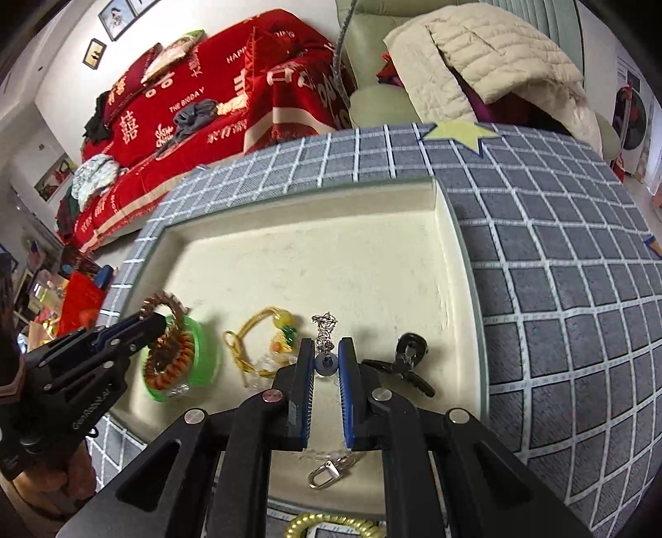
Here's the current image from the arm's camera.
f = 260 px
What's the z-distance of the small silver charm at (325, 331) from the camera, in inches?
I'd say 5.4 inches.

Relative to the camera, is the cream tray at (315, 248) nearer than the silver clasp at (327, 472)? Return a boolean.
False

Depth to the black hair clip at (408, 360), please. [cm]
The black hair clip at (408, 360) sits about 12.1 centimeters away.

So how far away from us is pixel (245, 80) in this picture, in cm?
I'd estimate 76.9 centimeters.

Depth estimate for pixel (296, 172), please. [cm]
Depth: 28.7 centimeters.

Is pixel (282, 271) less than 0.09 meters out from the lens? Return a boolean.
False

